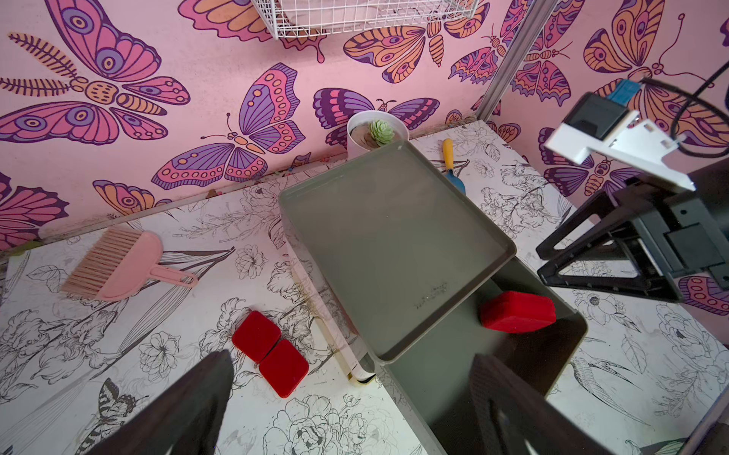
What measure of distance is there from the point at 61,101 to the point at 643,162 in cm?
63.2

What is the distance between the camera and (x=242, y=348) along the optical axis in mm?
378

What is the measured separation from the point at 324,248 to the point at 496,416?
191mm

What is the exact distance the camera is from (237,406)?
357mm

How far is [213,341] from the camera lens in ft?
1.295

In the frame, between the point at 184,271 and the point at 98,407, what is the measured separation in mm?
191

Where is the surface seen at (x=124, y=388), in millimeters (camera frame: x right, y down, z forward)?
(-315, 215, 353)

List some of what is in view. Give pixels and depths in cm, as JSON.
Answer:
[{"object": "blue-and-yellow toy fork", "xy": [450, 165], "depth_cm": 63.2}, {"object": "pink hand brush", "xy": [117, 262], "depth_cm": 43.4}]

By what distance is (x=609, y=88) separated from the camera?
0.542m

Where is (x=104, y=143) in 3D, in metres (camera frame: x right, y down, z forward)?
(-0.396, -0.120, 0.408)

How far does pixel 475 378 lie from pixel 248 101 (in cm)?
51.1

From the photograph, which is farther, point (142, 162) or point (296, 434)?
point (142, 162)

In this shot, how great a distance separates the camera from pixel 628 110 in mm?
172

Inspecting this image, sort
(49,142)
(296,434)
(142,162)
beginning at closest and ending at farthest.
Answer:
(296,434) < (49,142) < (142,162)

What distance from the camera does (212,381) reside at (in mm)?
79

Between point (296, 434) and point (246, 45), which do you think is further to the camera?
point (246, 45)

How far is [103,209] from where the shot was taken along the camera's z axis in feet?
1.584

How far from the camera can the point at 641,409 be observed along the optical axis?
15.95 inches
